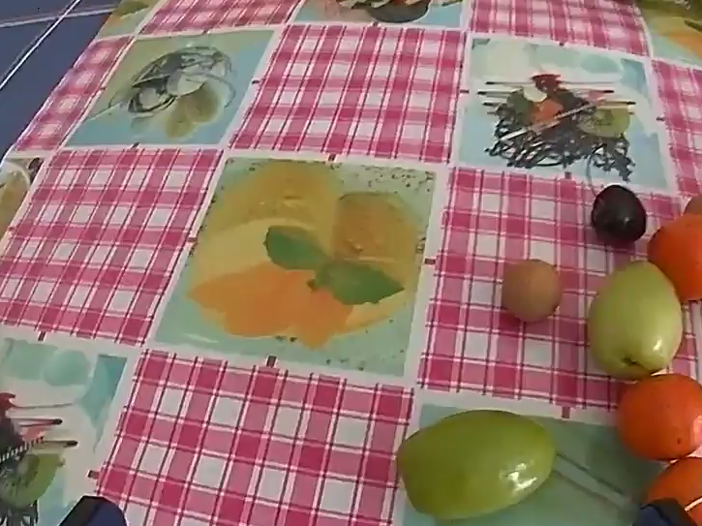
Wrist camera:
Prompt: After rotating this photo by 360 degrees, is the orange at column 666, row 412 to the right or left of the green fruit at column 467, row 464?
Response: Right.

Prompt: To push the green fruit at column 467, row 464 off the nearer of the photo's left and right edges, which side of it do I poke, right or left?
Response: Left.

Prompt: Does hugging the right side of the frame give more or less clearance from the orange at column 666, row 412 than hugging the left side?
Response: Less.

